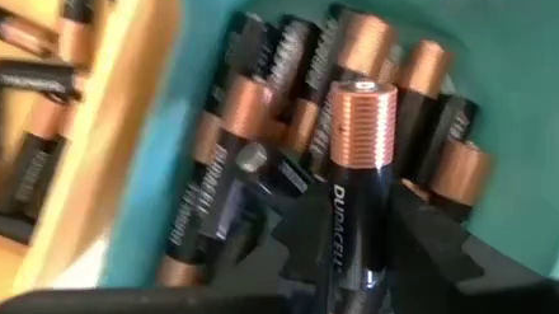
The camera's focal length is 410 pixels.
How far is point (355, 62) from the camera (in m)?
0.12
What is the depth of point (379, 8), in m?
0.13
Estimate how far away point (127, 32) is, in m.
0.09
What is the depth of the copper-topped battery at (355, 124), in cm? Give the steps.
Physical span ≈ 1.3 cm
Endpoints: (334, 124), (394, 125)
Span in pixels = √((394 - 334)² + (125 - 124)²) = 60 px
Depth = focal length · physical span / span in pixels = 410 · 1.3 / 60 = 8.9 cm
